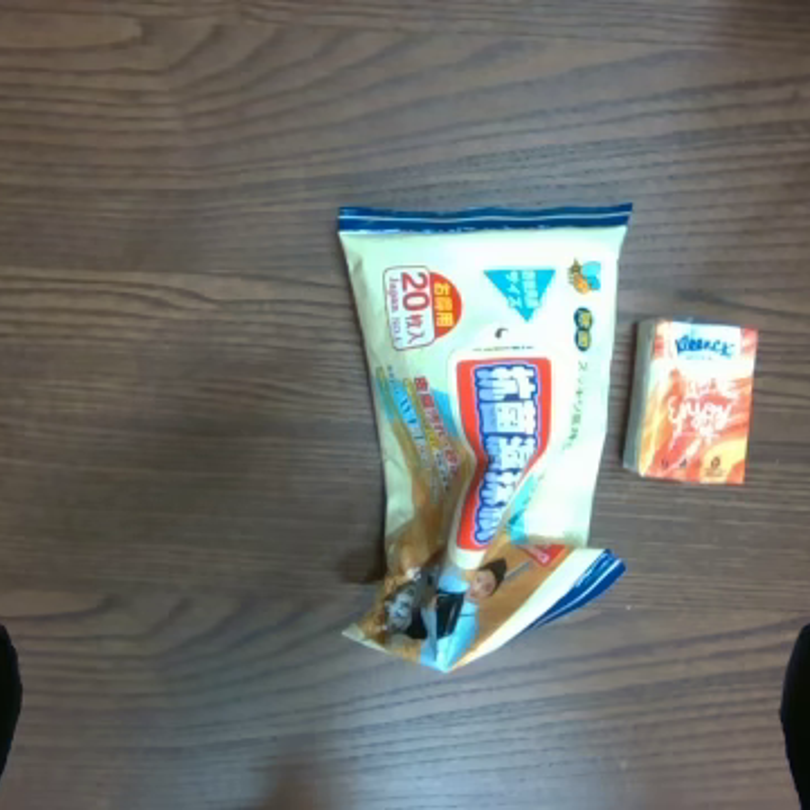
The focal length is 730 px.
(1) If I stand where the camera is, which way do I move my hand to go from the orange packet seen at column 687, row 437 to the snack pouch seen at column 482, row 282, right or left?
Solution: left
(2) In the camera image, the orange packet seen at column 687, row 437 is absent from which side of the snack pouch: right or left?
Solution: left
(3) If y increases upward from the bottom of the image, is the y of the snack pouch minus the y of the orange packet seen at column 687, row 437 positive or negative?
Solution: positive
